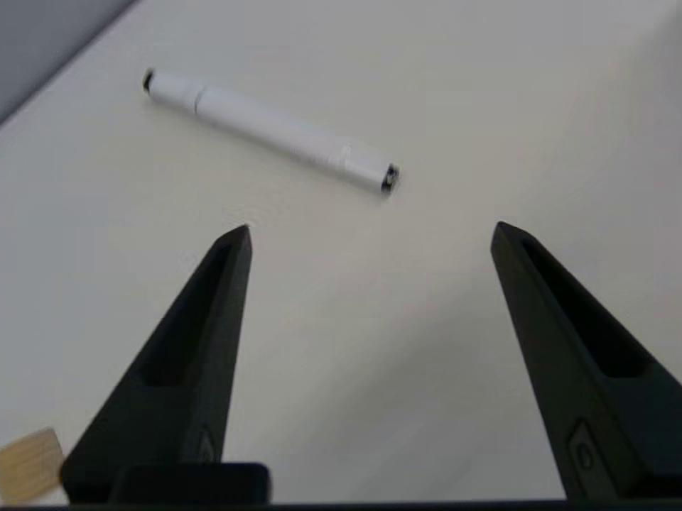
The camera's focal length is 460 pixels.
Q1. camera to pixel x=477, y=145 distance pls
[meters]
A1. Around 0.249 meters.

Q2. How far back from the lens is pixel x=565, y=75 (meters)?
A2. Approximately 0.247 meters.

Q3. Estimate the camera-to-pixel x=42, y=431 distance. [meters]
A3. Looks like 0.253 meters.

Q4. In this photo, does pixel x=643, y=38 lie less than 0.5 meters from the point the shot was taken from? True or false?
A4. true

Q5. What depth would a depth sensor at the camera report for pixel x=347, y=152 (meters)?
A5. About 0.253 meters from the camera.

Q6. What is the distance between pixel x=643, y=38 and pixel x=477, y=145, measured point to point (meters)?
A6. My estimate is 0.105 meters.

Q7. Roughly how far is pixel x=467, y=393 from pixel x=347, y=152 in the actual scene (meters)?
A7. About 0.142 meters, straight-line.

